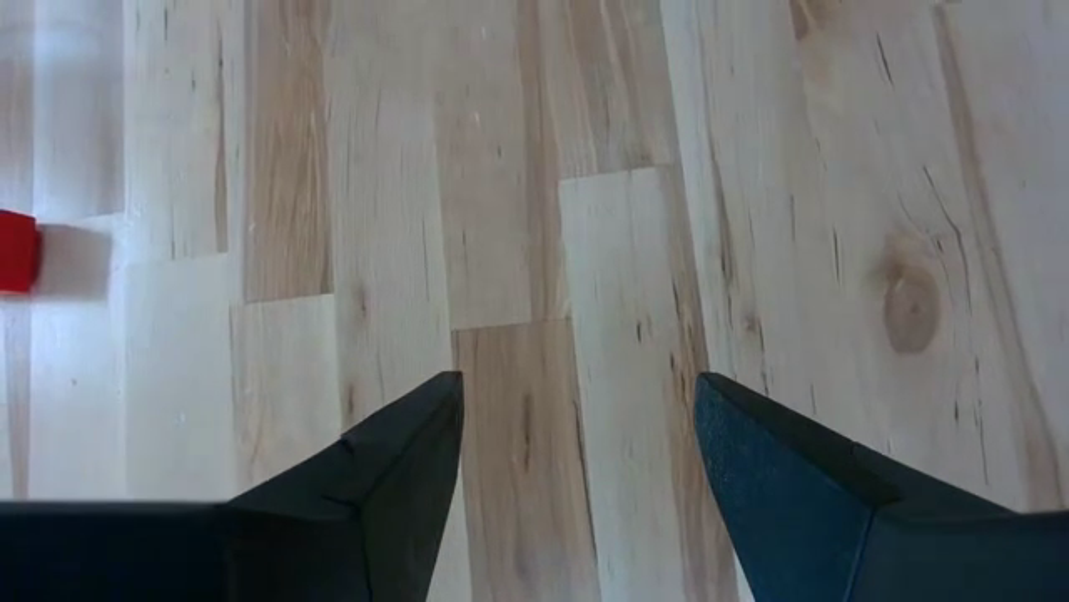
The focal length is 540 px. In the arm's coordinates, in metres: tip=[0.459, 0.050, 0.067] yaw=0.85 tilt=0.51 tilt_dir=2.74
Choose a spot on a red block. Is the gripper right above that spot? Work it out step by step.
Red block: pixel (20, 239)
Going straight down, the gripper lands at: (607, 393)
Offset right in the image ≈ -0.231 m
Offset up in the image ≈ 0.060 m
Image right, in the arm's axes = (cos(yaw), sin(yaw)) = (cos(0.85), sin(0.85)) = (0.660, 0.751)
Image up, in the arm's axes = (-sin(yaw), cos(yaw)) = (-0.751, 0.660)
Move = offset right × image right + offset up × image up = -0.231 × (0.660, 0.751) + 0.060 × (-0.751, 0.660) = (-0.198, -0.134) m
New position = tip + move = (0.459, 0.050) + (-0.198, -0.134) = (0.261, -0.084) m
Distance to move = √((-0.198)² + (-0.134)²) = 0.239 m
Lined up (within 0.02 m)? 0.239 ≥ 0.02, so no
